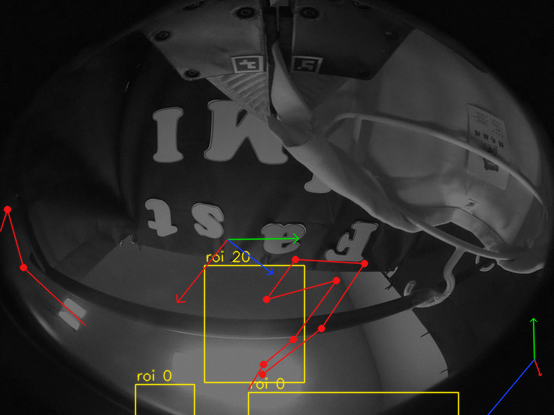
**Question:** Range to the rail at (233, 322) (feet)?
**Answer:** 0.3 feet.

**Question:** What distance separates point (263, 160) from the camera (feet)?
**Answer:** 2.3 feet.

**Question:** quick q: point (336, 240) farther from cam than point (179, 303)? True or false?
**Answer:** False.

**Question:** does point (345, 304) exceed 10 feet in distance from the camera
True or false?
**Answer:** False.

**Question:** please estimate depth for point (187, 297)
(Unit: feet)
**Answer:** 5.5 feet.

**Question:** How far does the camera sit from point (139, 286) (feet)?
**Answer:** 5.0 feet.

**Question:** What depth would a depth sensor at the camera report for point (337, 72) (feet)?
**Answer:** 0.2 feet.

